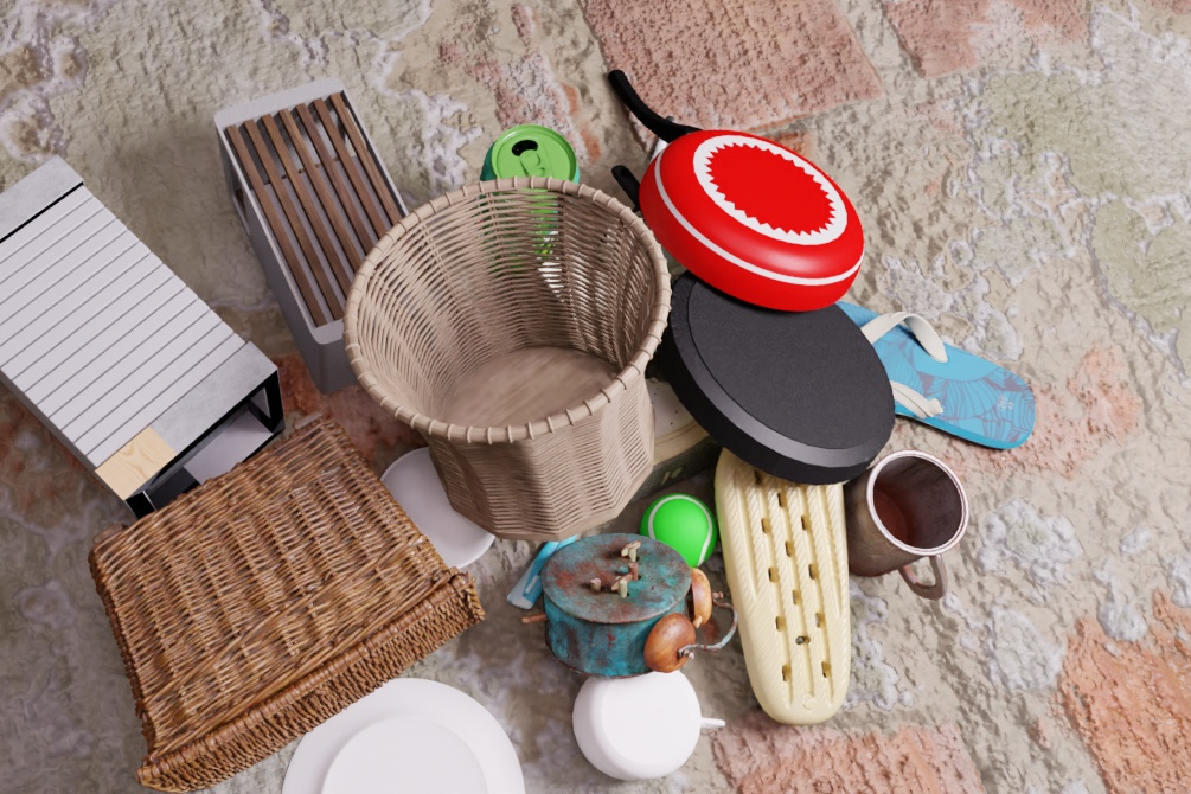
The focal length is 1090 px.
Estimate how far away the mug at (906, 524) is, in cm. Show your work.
Edge pixels: (918, 450), (918, 595)
Physical size ≈ 12.5 cm
Apparent size = 595 - 450 = 145 px
Depth = focal length · physical size / apparent size = 1090 · 12.5 / 145 = 94.0 cm
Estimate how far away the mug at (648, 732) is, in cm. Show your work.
Edge pixels: (572, 724), (724, 724)
Physical size ≈ 12.1 cm
Apparent size = 724 - 572 = 152 px
Depth = focal length · physical size / apparent size = 1090 · 12.1 / 152 = 86.8 cm
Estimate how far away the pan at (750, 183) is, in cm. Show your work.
Edge pixels: (610, 72), (846, 291)
Physical size ≈ 29.9 cm
Apparent size = √((846 - 610)² + (291 - 72)²) = 322 px
Depth = focal length · physical size / apparent size = 1090 · 29.9 / 322 = 101.2 cm
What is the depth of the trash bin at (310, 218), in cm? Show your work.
Edge pixels: (233, 106), (352, 385)
Physical size ≈ 26.3 cm
Apparent size = √((352 - 233)² + (385 - 106)²) = 303 px
Depth = focal length · physical size / apparent size = 1090 · 26.3 / 303 = 94.6 cm
